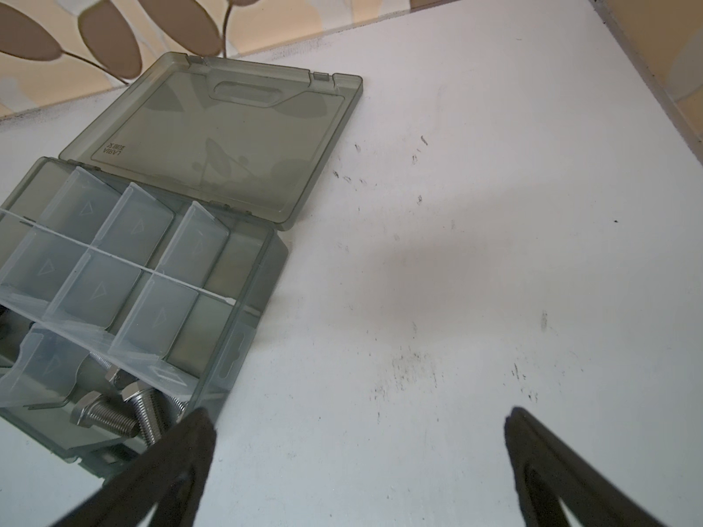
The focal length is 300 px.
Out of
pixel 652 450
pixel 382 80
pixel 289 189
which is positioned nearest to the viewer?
pixel 652 450

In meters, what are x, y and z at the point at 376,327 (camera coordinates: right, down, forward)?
(0.022, 0.050, 0.251)

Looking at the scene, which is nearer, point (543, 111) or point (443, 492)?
point (443, 492)

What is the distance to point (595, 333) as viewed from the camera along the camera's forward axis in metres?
0.22

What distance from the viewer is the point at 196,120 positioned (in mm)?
368

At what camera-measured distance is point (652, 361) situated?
207 millimetres

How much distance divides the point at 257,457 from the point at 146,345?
12.4cm

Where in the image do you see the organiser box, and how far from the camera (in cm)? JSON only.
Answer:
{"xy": [231, 360], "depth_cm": 23.7}

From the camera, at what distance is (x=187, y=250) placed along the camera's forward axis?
262 mm

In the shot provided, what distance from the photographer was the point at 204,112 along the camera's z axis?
37.2 cm

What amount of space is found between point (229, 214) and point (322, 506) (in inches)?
8.88

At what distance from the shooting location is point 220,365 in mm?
224

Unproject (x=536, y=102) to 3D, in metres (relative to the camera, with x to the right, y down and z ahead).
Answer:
(0.193, -0.157, 0.298)

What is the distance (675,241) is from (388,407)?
10.35 inches

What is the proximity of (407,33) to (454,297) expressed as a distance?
1.067 ft

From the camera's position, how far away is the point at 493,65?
32.5 centimetres

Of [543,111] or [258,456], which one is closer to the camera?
[258,456]

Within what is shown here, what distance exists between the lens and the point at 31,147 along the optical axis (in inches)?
16.43
